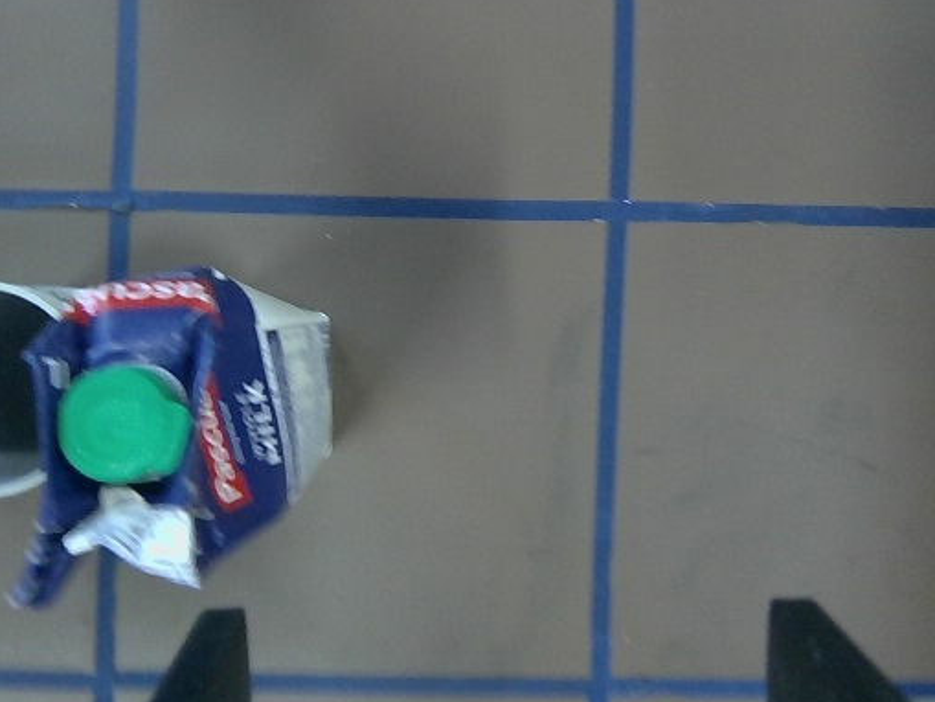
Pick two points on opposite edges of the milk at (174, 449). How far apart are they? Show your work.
Physical size: about 8.9 cm
Endpoints: (167, 577), (186, 271)
Size in the image = sqrt((186 - 167)^2 + (577 - 271)^2) = 307 px
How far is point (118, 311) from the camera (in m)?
0.24
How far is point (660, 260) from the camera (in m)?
0.42
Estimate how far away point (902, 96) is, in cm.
42.0
